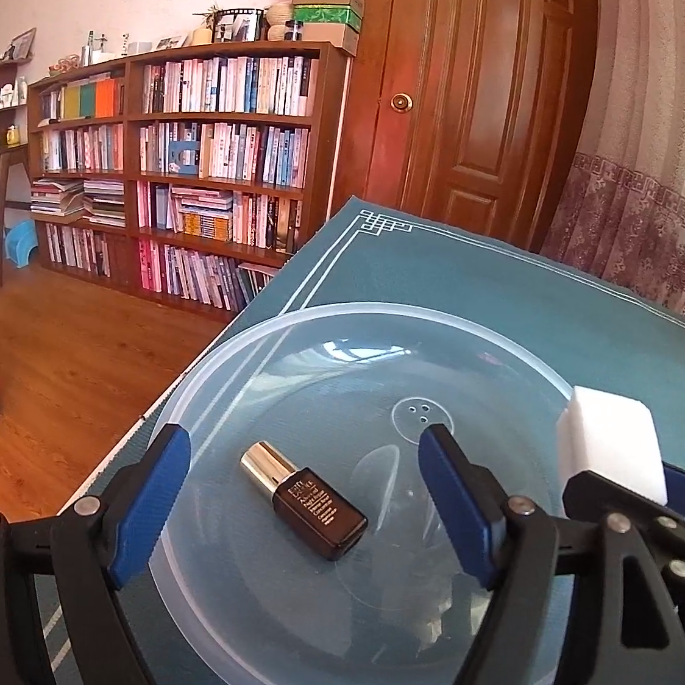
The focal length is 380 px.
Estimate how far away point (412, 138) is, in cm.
111.3
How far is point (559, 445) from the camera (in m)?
0.131
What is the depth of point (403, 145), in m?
1.136
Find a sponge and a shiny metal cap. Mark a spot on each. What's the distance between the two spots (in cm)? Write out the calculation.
Sponge: pixel (607, 432), depth ≈ 11.2 cm
Shiny metal cap: pixel (268, 468), depth ≈ 14.6 cm
Difference across the image ≈ 14.0 cm
Depth difference = 14.6 - 11.2 = 3.4 cm
Straight-line distance = sqrt(difference across the image^2 + depth difference^2) = sqrt(14.0^2 + 3.4^2) = 14.4 cm
